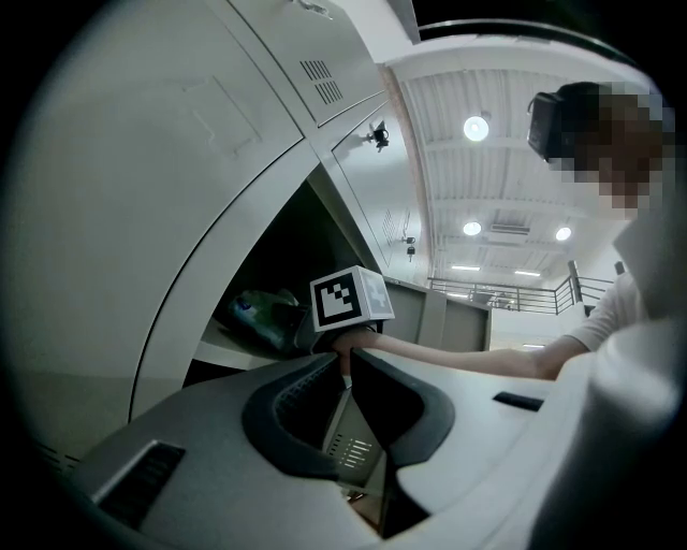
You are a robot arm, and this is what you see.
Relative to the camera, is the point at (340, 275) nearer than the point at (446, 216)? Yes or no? Yes.
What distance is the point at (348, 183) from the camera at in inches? 8.1 inches.
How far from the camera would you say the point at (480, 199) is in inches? 128.3 inches.
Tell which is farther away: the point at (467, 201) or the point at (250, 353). The point at (467, 201).
